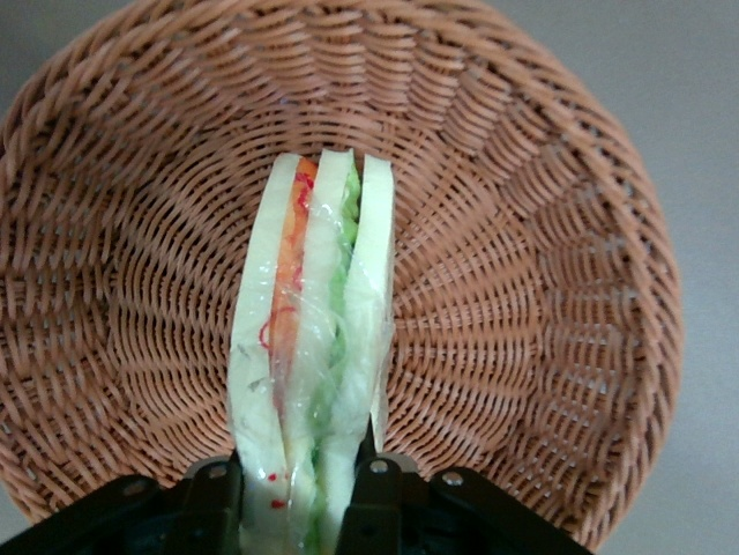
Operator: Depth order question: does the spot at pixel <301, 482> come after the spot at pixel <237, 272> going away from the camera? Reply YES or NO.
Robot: NO
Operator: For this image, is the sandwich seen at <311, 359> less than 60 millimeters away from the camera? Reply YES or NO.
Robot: NO
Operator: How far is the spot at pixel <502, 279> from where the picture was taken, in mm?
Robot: 211 millimeters
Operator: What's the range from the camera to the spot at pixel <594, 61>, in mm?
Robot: 208 millimeters
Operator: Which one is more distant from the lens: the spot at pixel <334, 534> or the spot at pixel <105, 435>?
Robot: the spot at pixel <105, 435>
